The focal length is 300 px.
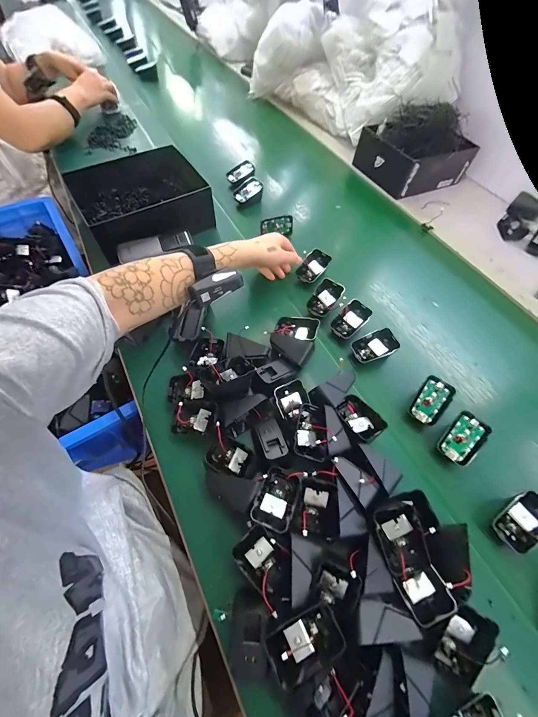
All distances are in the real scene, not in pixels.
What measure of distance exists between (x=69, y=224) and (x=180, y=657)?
3.626ft

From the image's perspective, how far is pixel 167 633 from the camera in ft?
1.105

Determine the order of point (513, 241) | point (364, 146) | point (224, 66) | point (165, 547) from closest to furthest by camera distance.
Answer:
point (165, 547) < point (513, 241) < point (364, 146) < point (224, 66)

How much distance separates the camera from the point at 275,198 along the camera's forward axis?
1.236m

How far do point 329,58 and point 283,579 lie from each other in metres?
1.213

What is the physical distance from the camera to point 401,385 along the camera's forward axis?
18.52 inches

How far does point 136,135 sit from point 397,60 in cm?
70.8

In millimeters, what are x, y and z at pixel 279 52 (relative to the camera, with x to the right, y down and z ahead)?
(30, -914, 881)

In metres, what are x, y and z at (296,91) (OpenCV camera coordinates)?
(0.085, -0.820, 0.908)

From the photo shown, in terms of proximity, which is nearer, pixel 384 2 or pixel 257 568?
pixel 257 568

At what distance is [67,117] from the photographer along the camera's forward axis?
2.405 ft

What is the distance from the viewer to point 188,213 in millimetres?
578

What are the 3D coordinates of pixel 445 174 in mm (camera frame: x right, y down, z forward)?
(458, -478, 766)

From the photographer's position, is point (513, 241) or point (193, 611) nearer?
point (193, 611)

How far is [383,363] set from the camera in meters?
0.500

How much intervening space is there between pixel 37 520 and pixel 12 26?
66.06 inches

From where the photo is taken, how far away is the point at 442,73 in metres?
0.718

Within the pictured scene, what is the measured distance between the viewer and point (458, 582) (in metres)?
0.299

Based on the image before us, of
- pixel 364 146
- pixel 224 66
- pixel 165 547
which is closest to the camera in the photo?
pixel 165 547

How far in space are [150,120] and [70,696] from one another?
4.480 feet

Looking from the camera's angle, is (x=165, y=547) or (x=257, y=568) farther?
(x=165, y=547)

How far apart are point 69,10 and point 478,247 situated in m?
2.347

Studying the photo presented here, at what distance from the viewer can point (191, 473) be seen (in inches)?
15.33
